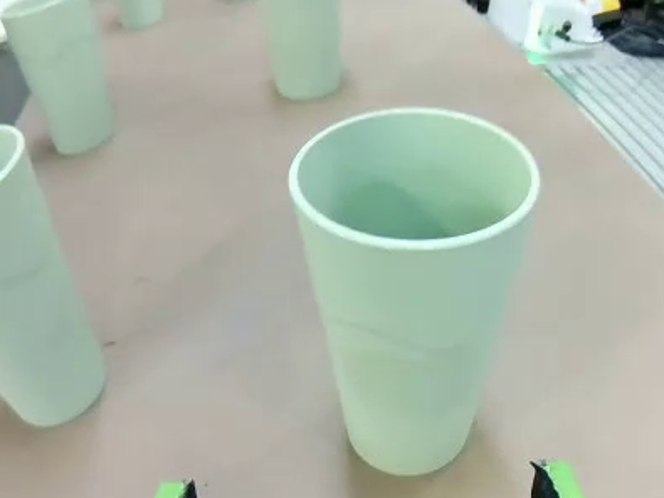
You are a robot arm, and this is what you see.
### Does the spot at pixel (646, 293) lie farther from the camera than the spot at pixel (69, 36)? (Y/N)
N.

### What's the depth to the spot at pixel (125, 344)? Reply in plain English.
The depth of the spot at pixel (125, 344) is 37.8 centimetres.

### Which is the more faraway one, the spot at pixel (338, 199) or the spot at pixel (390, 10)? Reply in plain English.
From the camera's viewpoint, the farther of the spot at pixel (338, 199) and the spot at pixel (390, 10) is the spot at pixel (390, 10).

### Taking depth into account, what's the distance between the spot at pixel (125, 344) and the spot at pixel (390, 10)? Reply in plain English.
The spot at pixel (390, 10) lies at a distance from the spot at pixel (125, 344) of about 61.4 centimetres.

